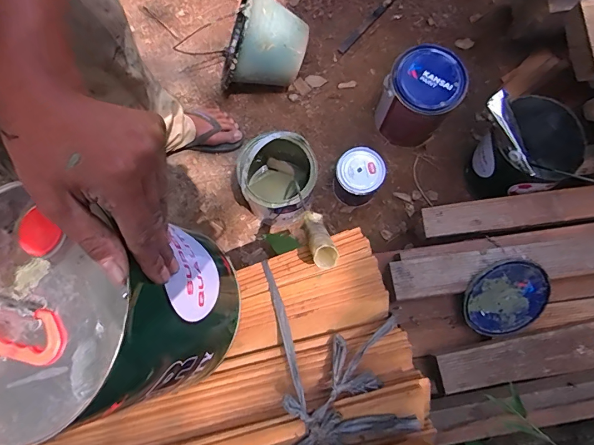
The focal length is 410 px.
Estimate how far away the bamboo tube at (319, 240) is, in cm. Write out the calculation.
Edge pixels: (309, 210), (327, 269)
Real span ≈ 7.9 cm
Span in the image = √((327 - 309)² + (269 - 210)²) = 62 px
Distance = focal length × real span / span in the image = 410 × 7.9 / 62 = 52.2 cm
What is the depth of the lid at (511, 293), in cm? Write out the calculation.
Edge pixels: (463, 295), (550, 295)
Real span ≈ 15.8 cm
Span in the image = 550 - 463 = 87 px
Distance = focal length × real span / span in the image = 410 × 15.8 / 87 = 74.5 cm
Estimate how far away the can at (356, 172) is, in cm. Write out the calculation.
Edge pixels: (360, 146), (359, 205)
Real span ≈ 14.2 cm
Span in the image = √((360 - 359)² + (205 - 146)²) = 59 px
Distance = focal length × real span / span in the image = 410 × 14.2 / 59 = 98.7 cm
